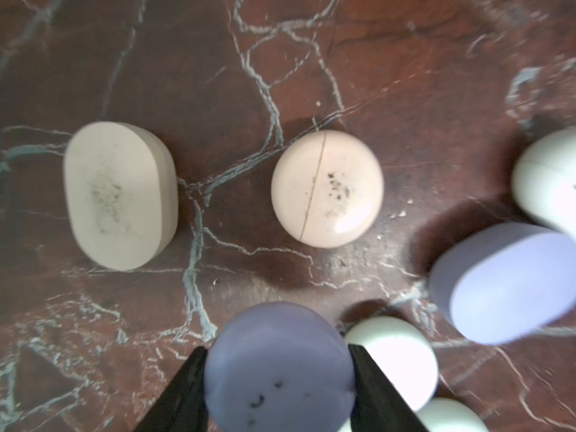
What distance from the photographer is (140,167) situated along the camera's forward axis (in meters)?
0.100

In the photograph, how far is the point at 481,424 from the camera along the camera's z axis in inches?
5.74

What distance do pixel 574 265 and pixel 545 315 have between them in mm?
23

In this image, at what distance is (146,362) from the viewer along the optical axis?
0.150 metres

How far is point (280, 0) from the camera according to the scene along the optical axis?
0.111 meters

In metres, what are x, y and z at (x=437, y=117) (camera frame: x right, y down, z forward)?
(0.070, -0.044, 0.123)

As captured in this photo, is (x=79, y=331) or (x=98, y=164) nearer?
(x=98, y=164)

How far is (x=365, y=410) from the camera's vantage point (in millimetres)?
78

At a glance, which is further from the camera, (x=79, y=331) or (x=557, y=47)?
(x=79, y=331)

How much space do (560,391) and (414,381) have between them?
0.336ft

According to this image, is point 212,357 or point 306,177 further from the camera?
point 306,177

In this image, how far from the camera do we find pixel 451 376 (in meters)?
0.155

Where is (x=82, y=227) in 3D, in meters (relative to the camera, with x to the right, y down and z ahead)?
(-0.087, 0.004, 0.105)

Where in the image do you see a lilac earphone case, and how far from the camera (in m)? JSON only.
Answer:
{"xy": [278, 374], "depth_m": 0.073}

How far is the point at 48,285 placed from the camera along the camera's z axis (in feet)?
0.454

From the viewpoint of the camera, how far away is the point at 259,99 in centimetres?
11.9

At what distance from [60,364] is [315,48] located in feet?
0.714

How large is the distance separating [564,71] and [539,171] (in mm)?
48
